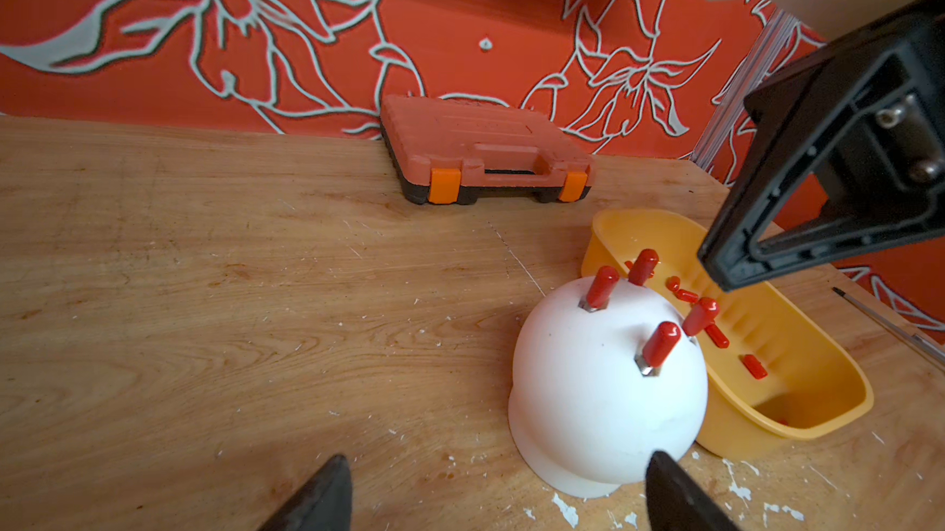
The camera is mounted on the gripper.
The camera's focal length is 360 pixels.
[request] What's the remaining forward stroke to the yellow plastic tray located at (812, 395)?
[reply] 176 mm
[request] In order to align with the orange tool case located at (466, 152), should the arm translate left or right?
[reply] Left
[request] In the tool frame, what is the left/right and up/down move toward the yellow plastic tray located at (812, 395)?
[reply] Right 280 mm, down 155 mm
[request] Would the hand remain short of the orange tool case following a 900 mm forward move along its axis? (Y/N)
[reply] N
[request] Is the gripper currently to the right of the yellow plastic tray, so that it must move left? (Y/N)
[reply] N
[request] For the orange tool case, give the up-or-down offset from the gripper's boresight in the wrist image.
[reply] Up 5 mm
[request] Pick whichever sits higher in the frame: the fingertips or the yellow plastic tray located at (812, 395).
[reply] The yellow plastic tray located at (812, 395)
